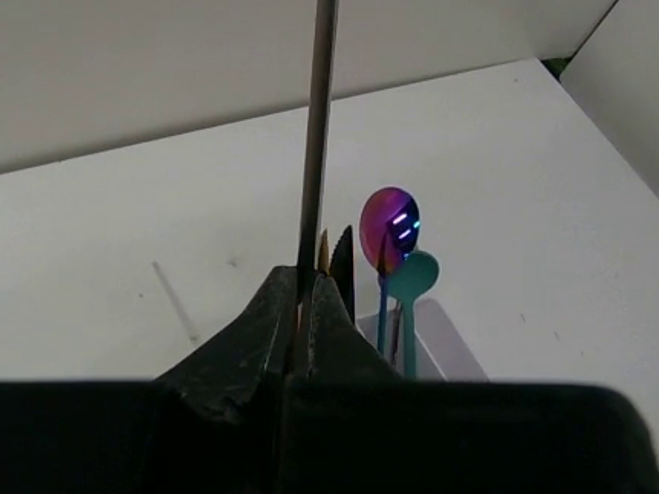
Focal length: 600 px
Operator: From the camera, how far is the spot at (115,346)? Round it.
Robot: 0.45 meters
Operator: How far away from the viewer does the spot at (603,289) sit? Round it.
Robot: 0.62 meters
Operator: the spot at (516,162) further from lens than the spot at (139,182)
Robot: yes
